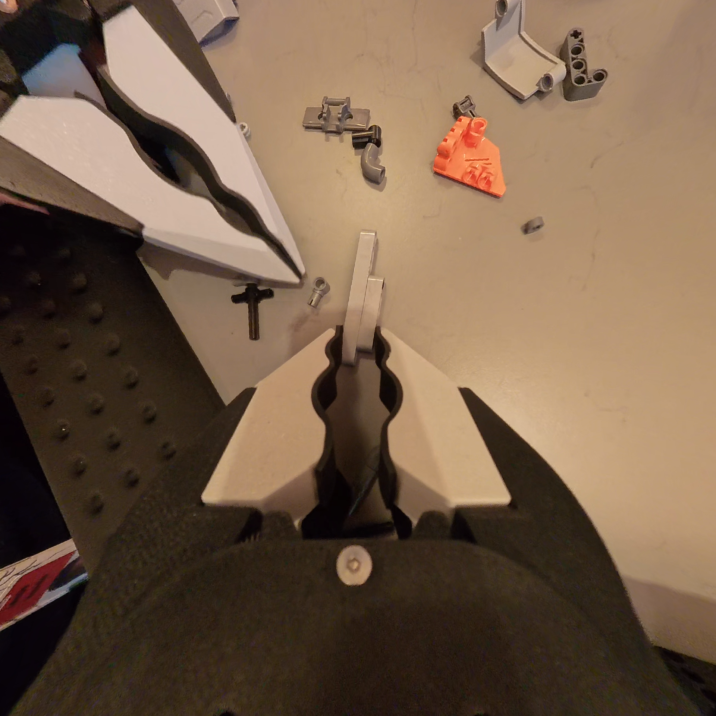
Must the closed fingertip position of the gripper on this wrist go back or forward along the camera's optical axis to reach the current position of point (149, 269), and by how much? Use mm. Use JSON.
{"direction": "forward", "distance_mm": 34}

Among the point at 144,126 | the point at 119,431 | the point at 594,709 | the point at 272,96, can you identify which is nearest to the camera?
the point at 594,709

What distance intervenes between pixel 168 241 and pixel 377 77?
0.507ft

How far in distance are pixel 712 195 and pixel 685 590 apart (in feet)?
0.56

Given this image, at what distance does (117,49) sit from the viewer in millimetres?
101

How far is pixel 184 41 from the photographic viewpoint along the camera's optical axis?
111mm

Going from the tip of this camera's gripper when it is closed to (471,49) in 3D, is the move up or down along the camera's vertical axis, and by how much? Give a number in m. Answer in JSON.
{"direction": "up", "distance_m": 0.154}

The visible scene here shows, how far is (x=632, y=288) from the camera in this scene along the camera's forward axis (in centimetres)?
13.8

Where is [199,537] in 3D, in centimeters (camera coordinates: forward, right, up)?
(5.6, -3.0, -3.4)

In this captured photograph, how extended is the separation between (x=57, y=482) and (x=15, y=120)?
0.16 meters

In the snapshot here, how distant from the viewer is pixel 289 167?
0.581 ft

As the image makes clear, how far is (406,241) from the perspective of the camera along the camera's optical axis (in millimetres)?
160

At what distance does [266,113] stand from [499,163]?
141mm

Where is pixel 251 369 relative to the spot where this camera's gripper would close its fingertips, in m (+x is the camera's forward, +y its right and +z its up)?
(0.015, -0.060, -0.021)

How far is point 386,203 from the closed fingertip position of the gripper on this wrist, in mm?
72

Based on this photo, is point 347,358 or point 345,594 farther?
point 347,358

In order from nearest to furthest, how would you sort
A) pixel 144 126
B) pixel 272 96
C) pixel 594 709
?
1. pixel 594 709
2. pixel 144 126
3. pixel 272 96

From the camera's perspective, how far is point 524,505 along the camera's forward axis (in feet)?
0.20

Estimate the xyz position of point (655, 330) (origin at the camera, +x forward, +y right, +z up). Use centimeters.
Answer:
(13.4, 13.2, 1.2)

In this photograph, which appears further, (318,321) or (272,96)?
(272,96)

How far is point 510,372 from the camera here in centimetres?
14.3

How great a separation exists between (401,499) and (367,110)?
0.20 m

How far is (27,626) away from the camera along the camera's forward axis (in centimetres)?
18.2

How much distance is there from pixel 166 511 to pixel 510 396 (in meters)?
0.14

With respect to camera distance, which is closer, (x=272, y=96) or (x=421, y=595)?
(x=421, y=595)

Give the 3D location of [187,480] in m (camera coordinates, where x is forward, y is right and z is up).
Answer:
(0.066, -0.038, -0.027)

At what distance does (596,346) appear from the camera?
0.452 ft
